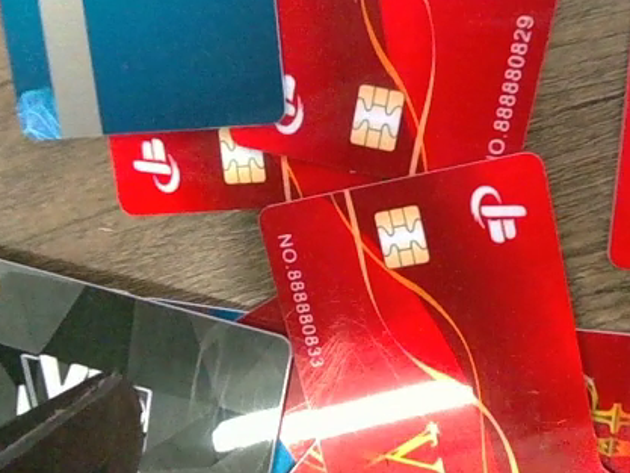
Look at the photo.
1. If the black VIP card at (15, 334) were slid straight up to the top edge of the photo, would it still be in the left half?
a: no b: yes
b
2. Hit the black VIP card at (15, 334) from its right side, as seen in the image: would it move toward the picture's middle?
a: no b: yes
a
